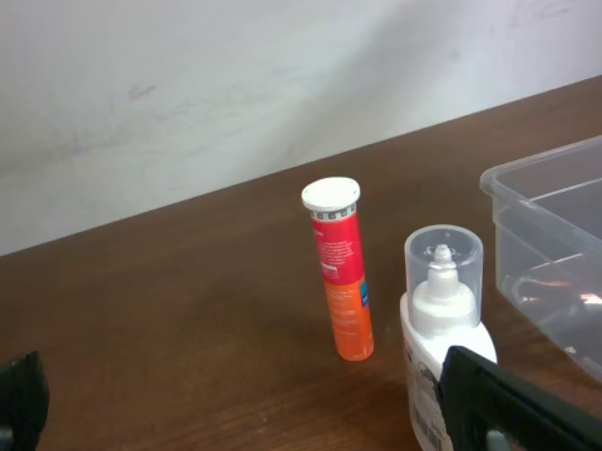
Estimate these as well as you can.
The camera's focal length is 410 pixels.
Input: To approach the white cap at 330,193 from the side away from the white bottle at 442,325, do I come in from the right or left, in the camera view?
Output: left
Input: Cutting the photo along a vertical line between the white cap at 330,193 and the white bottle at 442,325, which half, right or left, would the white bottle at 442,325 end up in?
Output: right
